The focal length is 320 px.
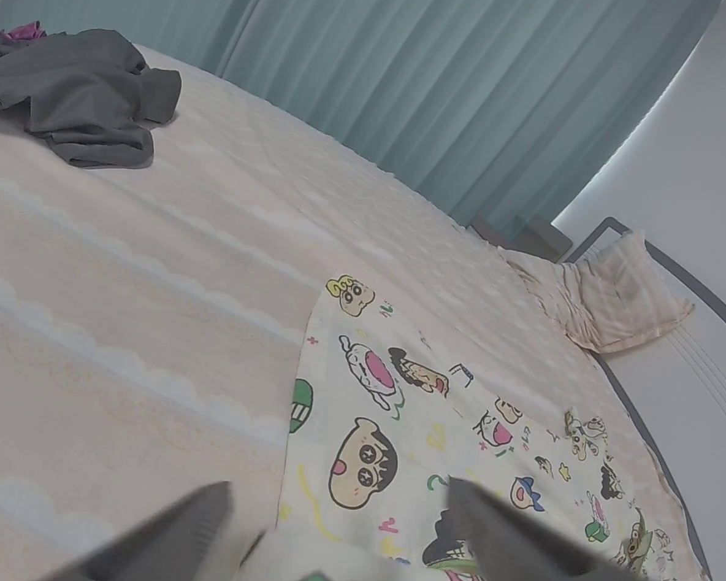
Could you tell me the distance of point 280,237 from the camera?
302mm

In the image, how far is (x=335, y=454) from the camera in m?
0.151

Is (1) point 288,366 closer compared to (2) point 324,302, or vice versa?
(1) point 288,366

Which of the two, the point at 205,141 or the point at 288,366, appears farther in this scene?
the point at 205,141

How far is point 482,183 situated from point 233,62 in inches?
48.97

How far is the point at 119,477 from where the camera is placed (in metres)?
0.089

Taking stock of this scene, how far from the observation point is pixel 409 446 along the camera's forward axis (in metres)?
0.190

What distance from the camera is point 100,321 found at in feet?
0.439

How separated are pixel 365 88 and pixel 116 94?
119.8cm

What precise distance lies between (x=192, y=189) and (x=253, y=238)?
0.089 m

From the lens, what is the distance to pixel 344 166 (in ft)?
2.508

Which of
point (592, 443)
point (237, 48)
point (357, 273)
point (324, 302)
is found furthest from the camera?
point (237, 48)

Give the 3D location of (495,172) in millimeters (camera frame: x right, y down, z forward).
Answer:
(645, -581, 1466)

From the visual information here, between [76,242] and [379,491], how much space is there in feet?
0.794

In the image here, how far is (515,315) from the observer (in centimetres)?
64.1

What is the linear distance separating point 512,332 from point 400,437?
0.423m

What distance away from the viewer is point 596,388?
704 mm

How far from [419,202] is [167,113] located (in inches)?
31.03

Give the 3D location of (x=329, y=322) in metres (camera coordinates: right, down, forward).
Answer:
(-0.025, 0.024, 0.238)

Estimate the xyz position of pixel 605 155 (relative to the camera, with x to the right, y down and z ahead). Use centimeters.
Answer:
(125.0, -71.9, 137.5)

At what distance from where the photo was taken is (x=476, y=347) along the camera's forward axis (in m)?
0.375

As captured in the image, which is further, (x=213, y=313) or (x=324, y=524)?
(x=213, y=313)

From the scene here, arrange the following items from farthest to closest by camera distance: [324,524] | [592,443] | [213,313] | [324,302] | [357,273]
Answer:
[592,443] → [357,273] → [324,302] → [213,313] → [324,524]
